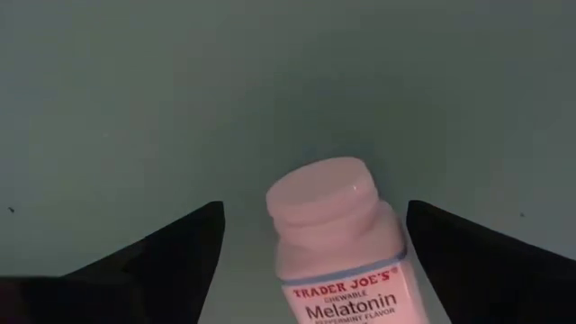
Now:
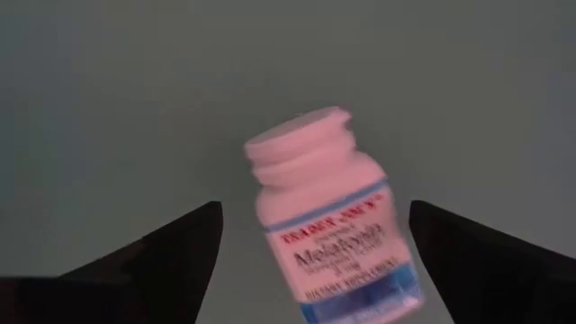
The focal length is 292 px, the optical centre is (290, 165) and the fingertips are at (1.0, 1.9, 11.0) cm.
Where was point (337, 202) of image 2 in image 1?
[350, 270]
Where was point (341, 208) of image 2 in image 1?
[355, 276]
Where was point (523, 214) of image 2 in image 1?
out of view
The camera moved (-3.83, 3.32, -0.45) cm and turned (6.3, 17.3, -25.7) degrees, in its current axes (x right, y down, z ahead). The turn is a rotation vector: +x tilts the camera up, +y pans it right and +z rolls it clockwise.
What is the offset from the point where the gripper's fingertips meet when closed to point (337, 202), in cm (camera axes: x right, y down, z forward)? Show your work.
Same point in image 1: (350, 270)
Lens distortion: small
With the camera's turn undone = (350, 270) rotated by (-6.3, -17.3, 25.7) degrees = (203, 305)
Shift in x = 203 - 337 = -134 px
Pixels from centre = 203 - 290 = -87 px
Depth = (focal length * move right - pixels from centre * move ahead) / shift = (292 * (-3.83) - (-87) * (-0.45)) / (-134) = (-1118.36 - 39.15) / (-134) = -1157.51 / (-134) = 8.6 cm
Right of the camera = (x - centre x) * depth / focal length = (337 - 290) * 8.6 / 292 = 1.4 cm
Down from the camera = (y - centre y) * depth / focal length = (202 - 165) * 8.6 / 292 = 1.1 cm
From the fingertips = (right, down, depth) - fingertips = (1.4, 1.1, 8.6) - (1.0, 1.9, 11.0) = (0.4, -0.8, -2.4) cm
Between the fingers? maybe
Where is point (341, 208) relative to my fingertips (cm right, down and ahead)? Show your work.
Same point in image 1: (355, 276)
Lens distortion: small
With the camera's turn undone = (355, 276) rotated by (-6.3, -17.3, 25.7) degrees = (205, 313)
Shift in x = 205 - 341 = -136 px
Pixels from centre = 205 - 290 = -85 px
Depth = (focal length * move right - pixels from centre * move ahead) / shift = (292 * (-3.83) - (-85) * (-0.45)) / (-136) = (-1118.36 - 38.25) / (-136) = -1156.61 / (-136) = 8.5 cm
Right of the camera = (x - centre x) * depth / focal length = (341 - 290) * 8.5 / 292 = 1.5 cm
Down from the camera = (y - centre y) * depth / focal length = (208 - 165) * 8.5 / 292 = 1.3 cm
From the fingertips = (right, down, depth) - fingertips = (1.5, 1.3, 8.5) - (1.0, 1.9, 11.0) = (0.5, -0.6, -2.5) cm
Between the fingers? maybe
